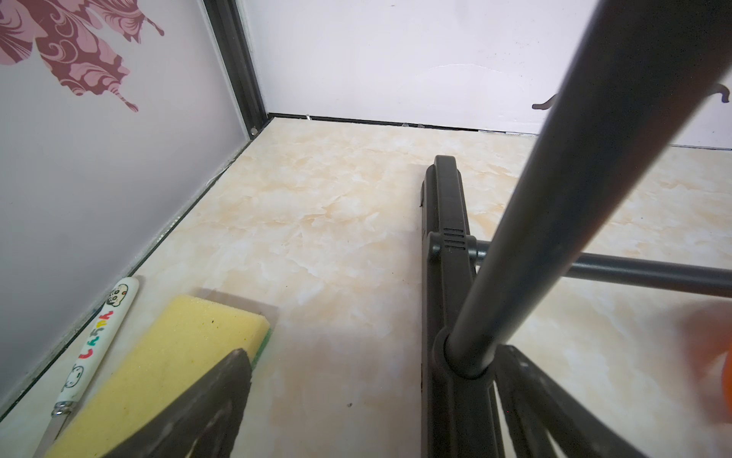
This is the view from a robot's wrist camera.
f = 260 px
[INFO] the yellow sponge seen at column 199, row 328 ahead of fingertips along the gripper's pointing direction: 5.4 centimetres
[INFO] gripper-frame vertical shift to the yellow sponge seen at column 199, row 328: 4.3 centimetres down
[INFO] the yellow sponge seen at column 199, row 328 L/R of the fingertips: left
